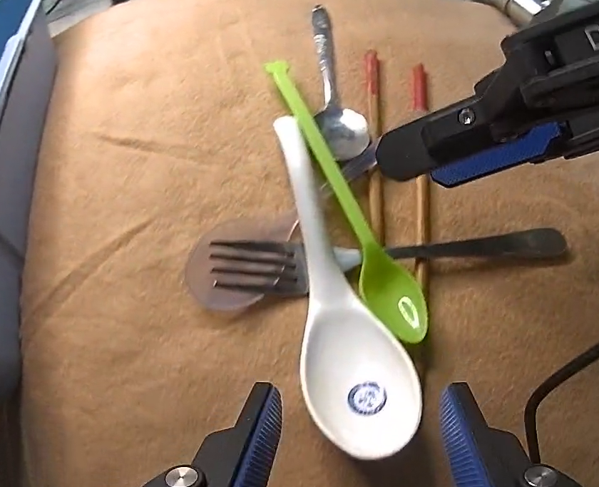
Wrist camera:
> What's the depth to the white ceramic spoon at pixel (x=348, y=334)? Roughly is fine.
7 in.
> distance from camera to point (x=308, y=156)? Roughly is fine.
8 in.
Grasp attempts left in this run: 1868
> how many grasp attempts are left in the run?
There are 1868 grasp attempts left.
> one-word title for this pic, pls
Utensils
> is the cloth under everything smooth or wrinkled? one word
Wrinkled
> How far away from the viewer does point (x=289, y=253) sit? Roughly is fine.
8 in.
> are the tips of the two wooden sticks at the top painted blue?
No, they're red.
> Which is closer: point (x=498, y=150), point (x=64, y=149)?
Point (x=498, y=150).
